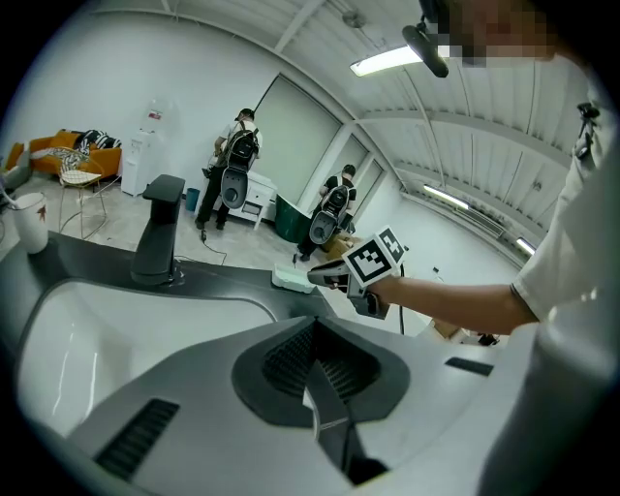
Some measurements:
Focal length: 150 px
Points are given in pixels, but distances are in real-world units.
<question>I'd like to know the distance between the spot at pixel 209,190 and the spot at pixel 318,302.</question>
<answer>roughly 176 cm</answer>
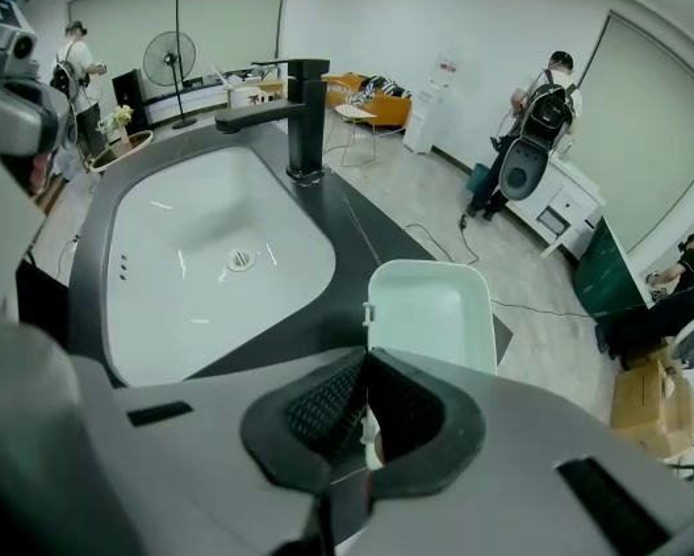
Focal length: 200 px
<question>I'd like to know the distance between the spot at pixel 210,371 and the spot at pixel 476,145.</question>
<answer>roughly 280 cm</answer>
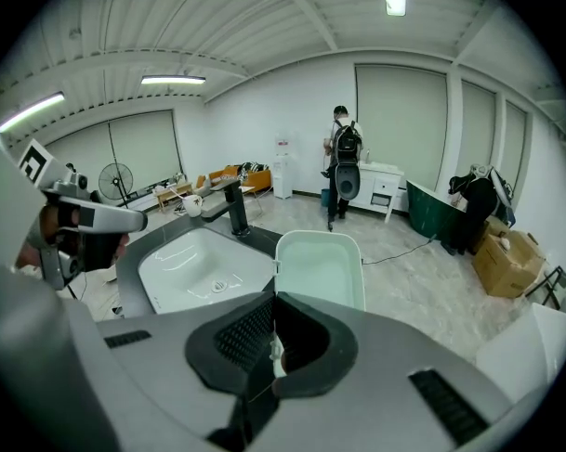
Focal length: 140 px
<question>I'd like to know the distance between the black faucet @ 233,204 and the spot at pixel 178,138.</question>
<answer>roughly 436 cm</answer>
